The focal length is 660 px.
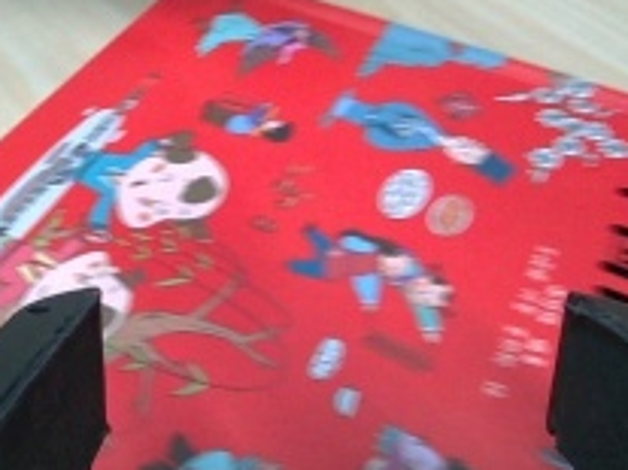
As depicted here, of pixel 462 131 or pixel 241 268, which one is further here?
pixel 462 131

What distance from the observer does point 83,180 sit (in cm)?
16.0

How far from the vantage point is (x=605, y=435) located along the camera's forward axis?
8.2cm

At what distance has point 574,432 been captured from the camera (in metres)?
0.089

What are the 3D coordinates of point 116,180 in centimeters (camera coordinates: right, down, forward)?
(-4.9, -1.3, 16.1)

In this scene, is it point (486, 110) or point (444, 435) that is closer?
point (444, 435)

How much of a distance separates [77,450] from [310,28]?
0.158m

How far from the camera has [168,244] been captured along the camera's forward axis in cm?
14.9

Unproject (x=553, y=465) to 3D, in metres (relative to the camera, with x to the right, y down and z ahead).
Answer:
(0.044, 0.043, 0.122)

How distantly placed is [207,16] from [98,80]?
0.043 m

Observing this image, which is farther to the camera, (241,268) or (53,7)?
(53,7)

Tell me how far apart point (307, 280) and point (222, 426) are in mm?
38

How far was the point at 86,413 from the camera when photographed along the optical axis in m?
0.081

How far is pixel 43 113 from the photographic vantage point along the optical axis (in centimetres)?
17.5

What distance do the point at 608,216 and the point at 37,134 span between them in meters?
0.144

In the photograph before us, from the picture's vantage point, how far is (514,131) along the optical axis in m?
0.180

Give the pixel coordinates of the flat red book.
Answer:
[468,310]

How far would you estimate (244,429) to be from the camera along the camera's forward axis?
12.3cm
